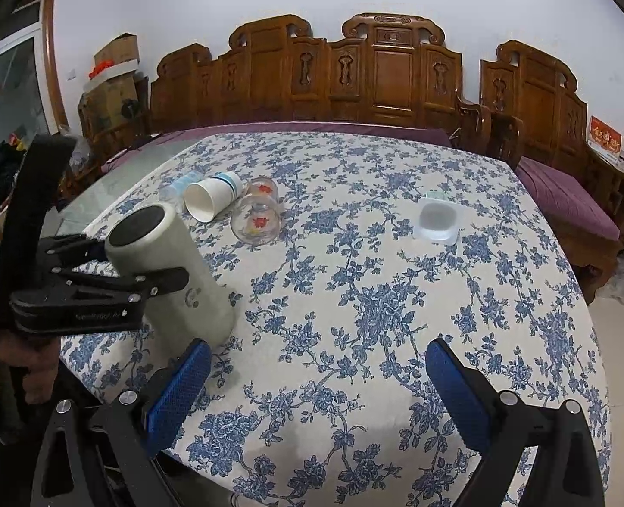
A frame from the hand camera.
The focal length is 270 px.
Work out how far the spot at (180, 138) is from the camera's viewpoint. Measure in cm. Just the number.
138.0
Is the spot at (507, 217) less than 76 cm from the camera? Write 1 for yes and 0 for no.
1
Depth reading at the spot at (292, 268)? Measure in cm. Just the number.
31.8
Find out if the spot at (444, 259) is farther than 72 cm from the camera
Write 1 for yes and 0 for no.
0
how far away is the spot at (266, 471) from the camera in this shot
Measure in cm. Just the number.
15.1
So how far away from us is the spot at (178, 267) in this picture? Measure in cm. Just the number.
18.3
